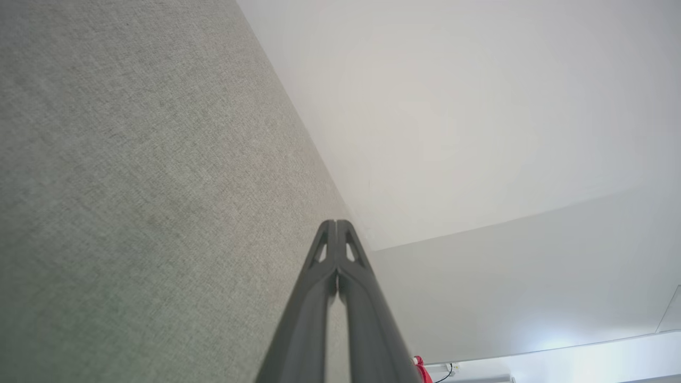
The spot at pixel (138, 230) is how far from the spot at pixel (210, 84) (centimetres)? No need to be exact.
14 centimetres
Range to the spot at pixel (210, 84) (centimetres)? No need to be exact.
22 centimetres
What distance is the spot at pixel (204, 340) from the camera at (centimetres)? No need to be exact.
15 centimetres
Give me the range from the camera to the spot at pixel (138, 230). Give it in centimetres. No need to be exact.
13 centimetres
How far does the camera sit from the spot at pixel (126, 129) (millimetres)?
143 millimetres
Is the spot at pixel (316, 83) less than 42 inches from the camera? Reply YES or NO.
YES
